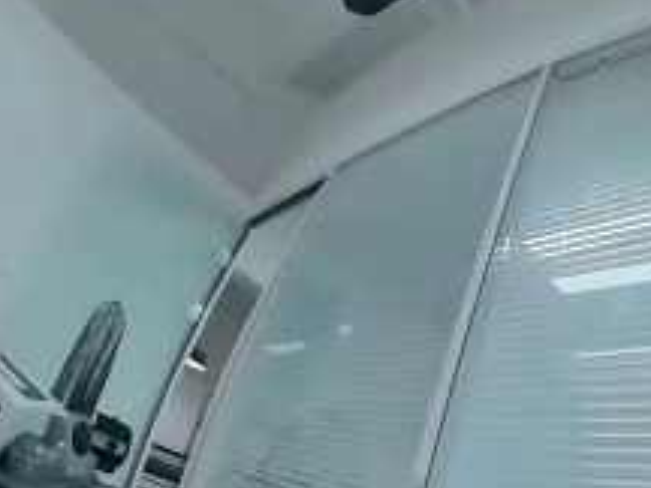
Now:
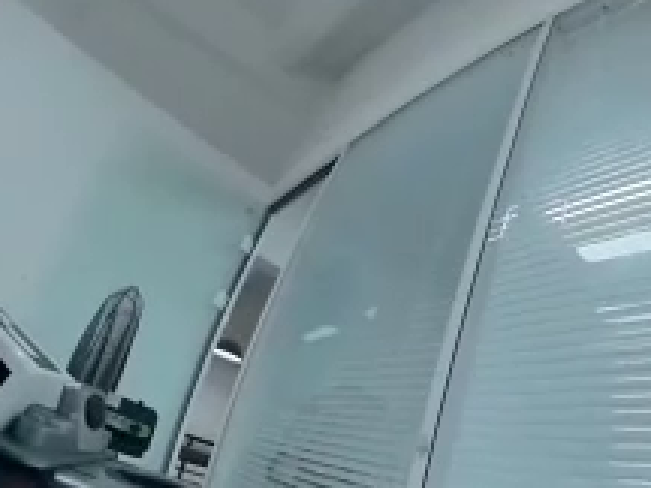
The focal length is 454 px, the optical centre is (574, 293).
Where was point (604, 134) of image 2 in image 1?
[595, 175]
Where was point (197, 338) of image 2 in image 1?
[170, 349]
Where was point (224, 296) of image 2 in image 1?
[199, 307]
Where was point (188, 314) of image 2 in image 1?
[164, 326]
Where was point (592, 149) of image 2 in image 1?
[583, 189]
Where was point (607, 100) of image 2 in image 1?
[598, 142]
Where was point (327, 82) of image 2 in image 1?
[313, 96]
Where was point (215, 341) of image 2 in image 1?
[187, 352]
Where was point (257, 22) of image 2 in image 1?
[248, 31]
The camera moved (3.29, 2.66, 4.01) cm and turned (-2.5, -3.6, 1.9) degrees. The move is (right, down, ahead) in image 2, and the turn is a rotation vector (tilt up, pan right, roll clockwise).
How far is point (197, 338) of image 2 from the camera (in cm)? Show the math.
Match in image 1: (170, 349)
Lens distortion: too large to triangulate
Depth ≈ 172.1 cm
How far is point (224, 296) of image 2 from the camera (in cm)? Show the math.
Match in image 1: (199, 307)
Lens distortion: too large to triangulate
Depth ≈ 185.9 cm
